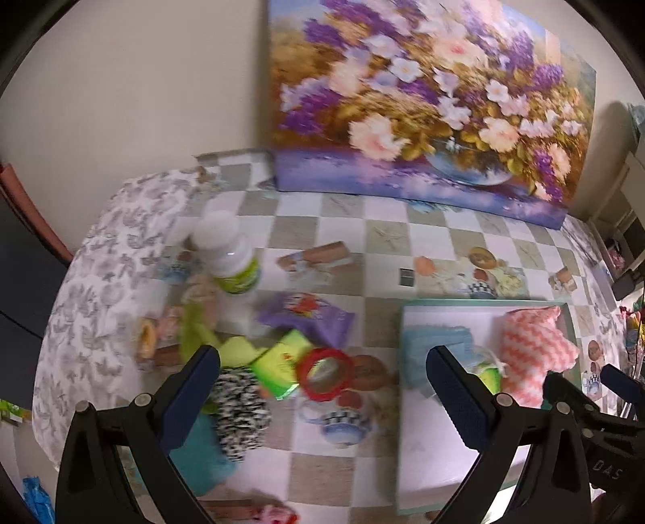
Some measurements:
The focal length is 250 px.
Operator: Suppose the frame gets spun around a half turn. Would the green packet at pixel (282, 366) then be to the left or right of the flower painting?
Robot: Right.
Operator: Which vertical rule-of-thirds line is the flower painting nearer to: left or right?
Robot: Right.
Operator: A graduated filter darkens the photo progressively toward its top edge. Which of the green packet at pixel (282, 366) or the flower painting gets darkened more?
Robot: The flower painting.
